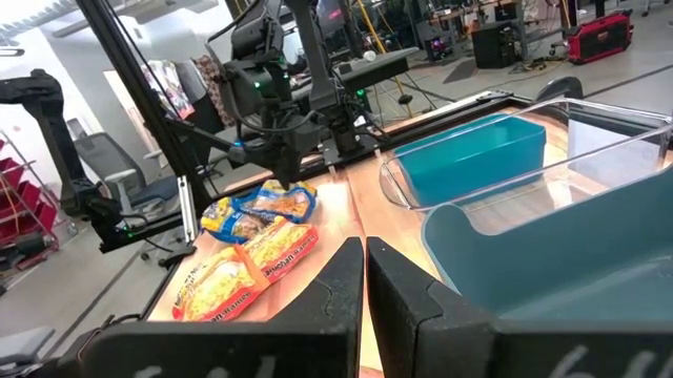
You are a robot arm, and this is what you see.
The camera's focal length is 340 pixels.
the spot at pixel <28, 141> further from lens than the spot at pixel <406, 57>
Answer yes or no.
Yes
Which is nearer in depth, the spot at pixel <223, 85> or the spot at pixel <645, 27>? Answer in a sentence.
Comparing how far the spot at pixel <223, 85> and the spot at pixel <645, 27> are from the camera, the nearer is the spot at pixel <223, 85>.
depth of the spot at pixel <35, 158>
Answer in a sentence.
From the lens, the spot at pixel <35, 158> is about 3.31 m away.
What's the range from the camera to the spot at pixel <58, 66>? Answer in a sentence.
In this image, the depth of the spot at pixel <58, 66> is roughly 3.30 m.
